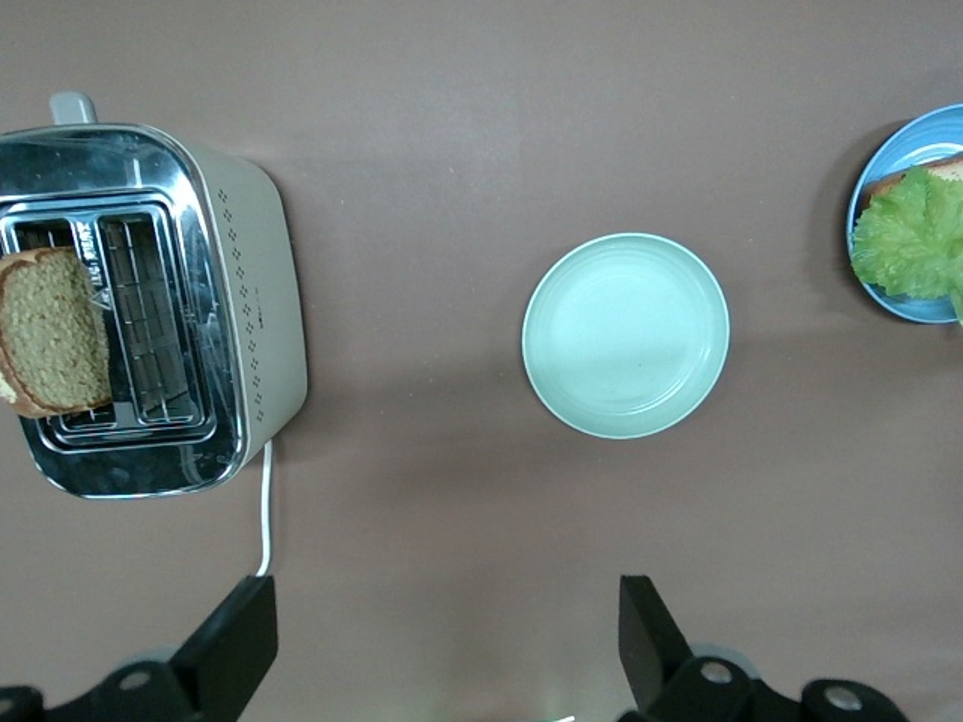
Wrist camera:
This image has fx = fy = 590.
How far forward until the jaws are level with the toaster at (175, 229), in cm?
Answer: approx. 21.6 cm
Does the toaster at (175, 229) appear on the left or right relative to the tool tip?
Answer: left
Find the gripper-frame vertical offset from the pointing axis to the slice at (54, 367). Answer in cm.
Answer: up: 4.4 cm
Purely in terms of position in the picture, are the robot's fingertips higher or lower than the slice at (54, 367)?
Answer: lower
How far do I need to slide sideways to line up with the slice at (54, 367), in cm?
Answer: left: 26.4 cm
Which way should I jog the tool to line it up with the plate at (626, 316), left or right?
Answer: right
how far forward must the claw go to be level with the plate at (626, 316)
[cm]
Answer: approx. 41.2 cm
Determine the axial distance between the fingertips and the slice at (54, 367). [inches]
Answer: approx. 8.2 in
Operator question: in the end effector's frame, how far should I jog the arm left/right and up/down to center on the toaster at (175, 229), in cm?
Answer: left: 18.8 cm, up: 13.2 cm
